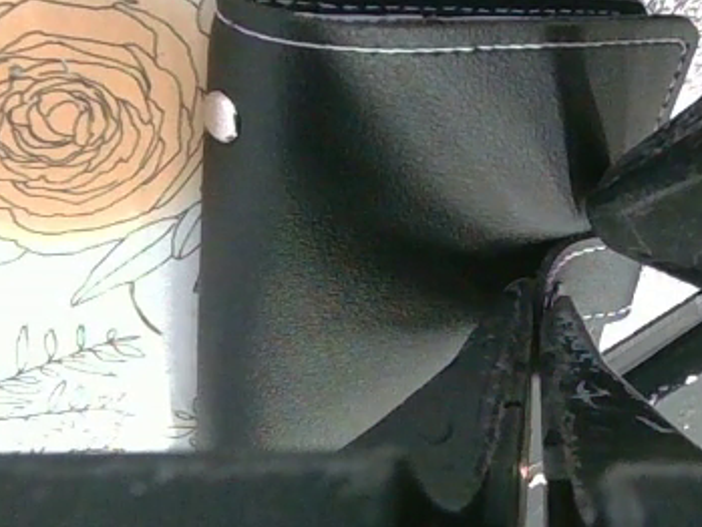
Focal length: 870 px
### From the surface at (x=578, y=202), how far is the surface at (x=109, y=184)? Tell me briefly.
Estimated: 71 mm.

### Length of the straight line joining the surface at (x=109, y=346) and the surface at (x=525, y=421)? Tell me briefly.
That's roughly 74 mm.

### What's the range from the camera to the surface at (x=375, y=192)? Tell me briefly.
124 mm.

